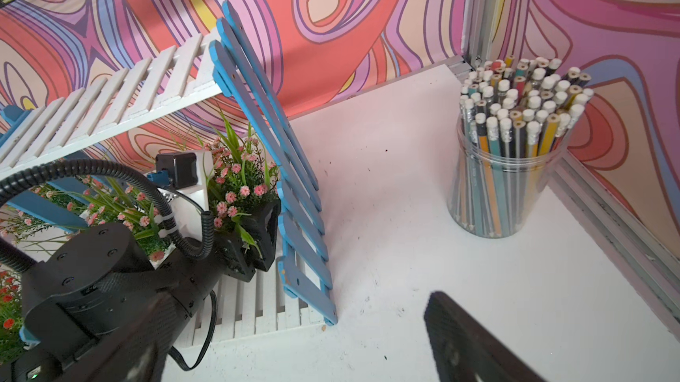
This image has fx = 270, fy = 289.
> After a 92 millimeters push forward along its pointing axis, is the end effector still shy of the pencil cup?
Yes
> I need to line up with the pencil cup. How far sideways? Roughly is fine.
Right: 186 millimeters
